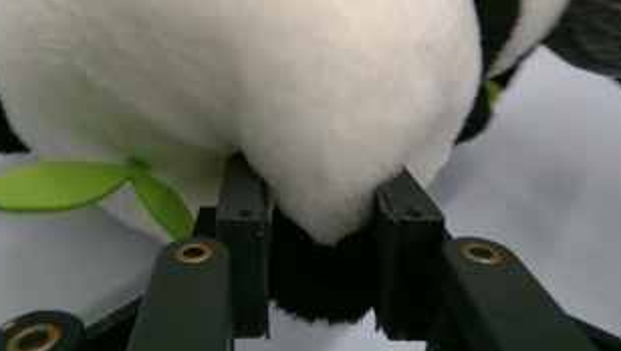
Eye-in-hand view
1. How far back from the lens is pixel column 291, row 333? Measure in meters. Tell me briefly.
In camera coordinates, pixel column 291, row 333 has a depth of 0.163 meters.
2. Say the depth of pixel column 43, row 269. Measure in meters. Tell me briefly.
Pixel column 43, row 269 lies at roughly 0.138 meters from the camera.
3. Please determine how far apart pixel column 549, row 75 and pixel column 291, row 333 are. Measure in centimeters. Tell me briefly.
As the crow flies, pixel column 549, row 75 to pixel column 291, row 333 is 35.6 centimeters.
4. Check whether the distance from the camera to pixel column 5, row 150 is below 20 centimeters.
yes
